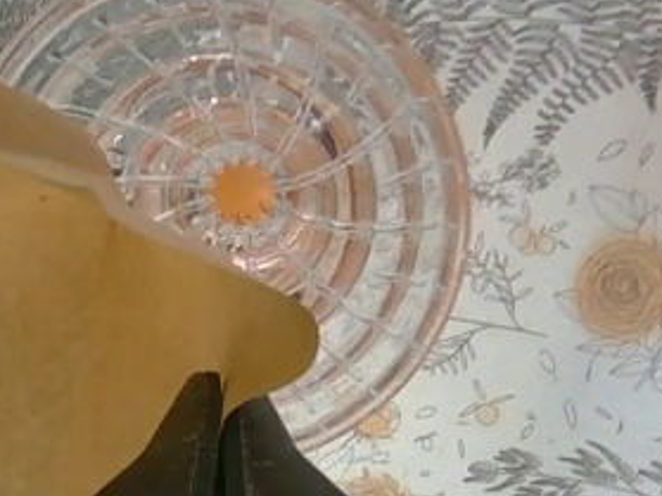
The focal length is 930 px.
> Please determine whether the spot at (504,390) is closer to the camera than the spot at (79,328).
no
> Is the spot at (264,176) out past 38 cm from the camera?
no
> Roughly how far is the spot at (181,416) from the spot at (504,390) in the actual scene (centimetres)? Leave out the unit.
30.3
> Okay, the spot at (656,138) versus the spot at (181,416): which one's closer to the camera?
spot at (181,416)
